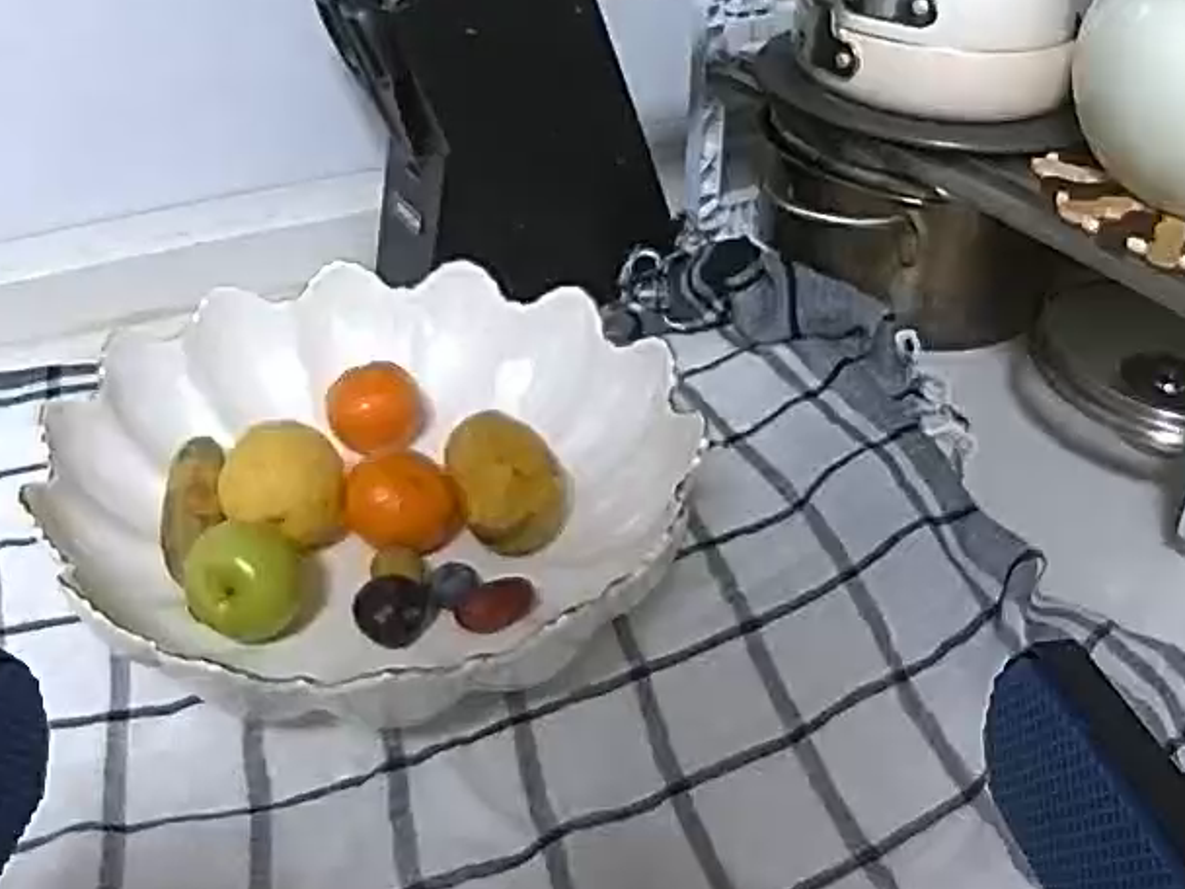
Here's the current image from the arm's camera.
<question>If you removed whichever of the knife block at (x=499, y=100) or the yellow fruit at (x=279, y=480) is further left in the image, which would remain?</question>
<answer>the knife block</answer>
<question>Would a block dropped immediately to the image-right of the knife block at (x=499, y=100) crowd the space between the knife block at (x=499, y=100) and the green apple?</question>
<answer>no</answer>
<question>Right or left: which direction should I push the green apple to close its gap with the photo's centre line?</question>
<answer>right</answer>
